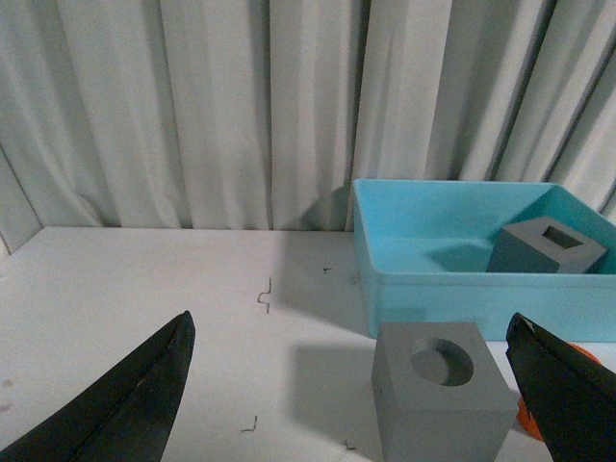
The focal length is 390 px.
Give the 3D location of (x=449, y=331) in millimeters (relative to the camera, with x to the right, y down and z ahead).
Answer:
(127, 85, 345)

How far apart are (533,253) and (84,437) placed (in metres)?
0.514

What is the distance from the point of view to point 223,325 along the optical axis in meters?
0.464

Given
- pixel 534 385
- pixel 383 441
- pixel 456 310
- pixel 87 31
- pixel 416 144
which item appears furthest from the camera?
pixel 416 144

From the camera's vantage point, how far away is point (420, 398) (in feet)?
0.935

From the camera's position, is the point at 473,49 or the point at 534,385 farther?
the point at 473,49

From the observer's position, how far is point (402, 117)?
52.8 centimetres

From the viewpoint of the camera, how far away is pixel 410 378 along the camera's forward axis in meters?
0.300

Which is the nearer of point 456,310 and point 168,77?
point 456,310

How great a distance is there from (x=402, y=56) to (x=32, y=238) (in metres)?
0.631

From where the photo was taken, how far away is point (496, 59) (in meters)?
0.504

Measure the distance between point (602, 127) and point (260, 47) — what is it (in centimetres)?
49.2

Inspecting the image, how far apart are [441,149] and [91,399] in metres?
0.590

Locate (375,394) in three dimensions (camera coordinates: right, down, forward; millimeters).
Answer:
(66, 152, 369)

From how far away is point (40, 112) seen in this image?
0.526m

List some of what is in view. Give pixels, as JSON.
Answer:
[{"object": "blue box", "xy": [433, 283]}]

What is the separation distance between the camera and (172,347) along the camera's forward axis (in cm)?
8.5

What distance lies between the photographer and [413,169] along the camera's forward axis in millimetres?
581
